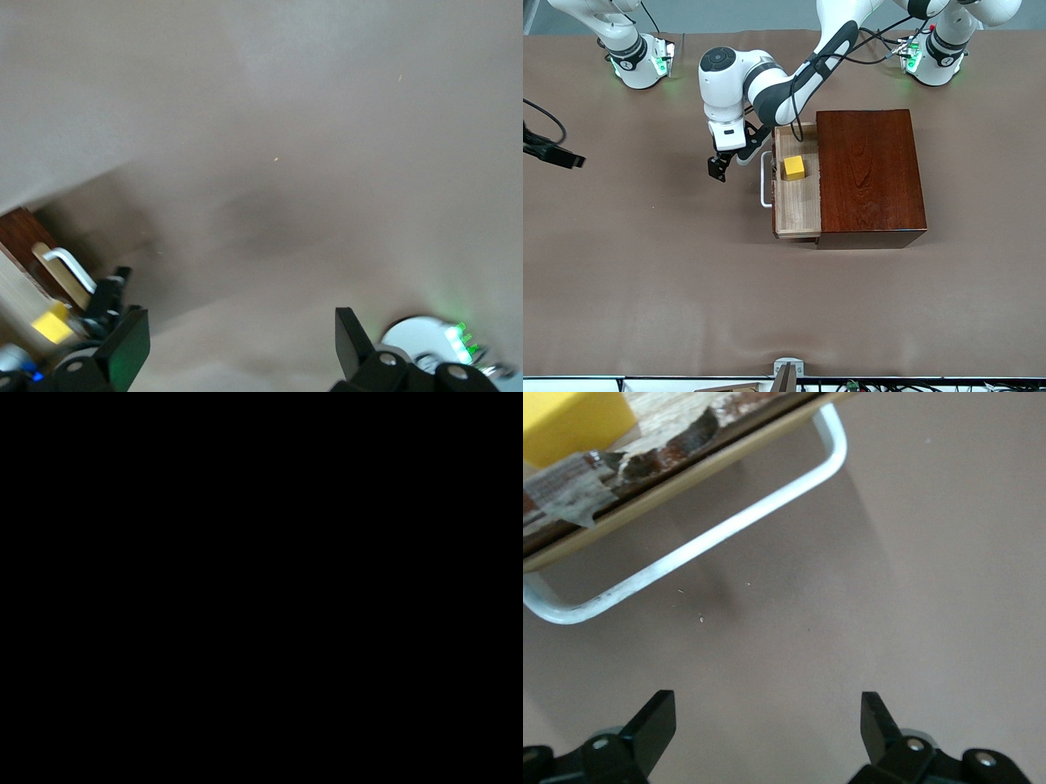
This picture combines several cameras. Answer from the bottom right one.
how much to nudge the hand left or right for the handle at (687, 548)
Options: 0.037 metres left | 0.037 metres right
0.037 metres left
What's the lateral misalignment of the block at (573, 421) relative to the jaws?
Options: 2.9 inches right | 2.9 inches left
2.9 inches left
